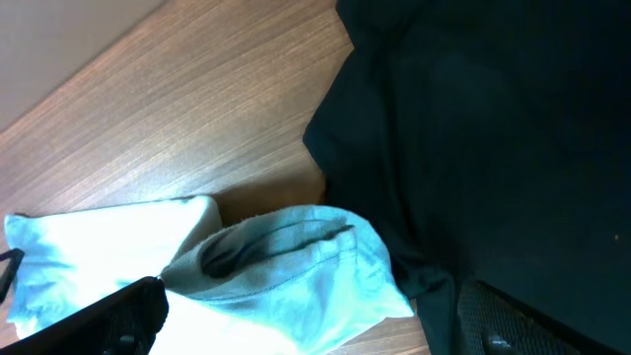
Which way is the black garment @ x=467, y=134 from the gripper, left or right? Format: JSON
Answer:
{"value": "right"}
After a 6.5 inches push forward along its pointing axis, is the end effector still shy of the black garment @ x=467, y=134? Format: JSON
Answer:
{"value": true}
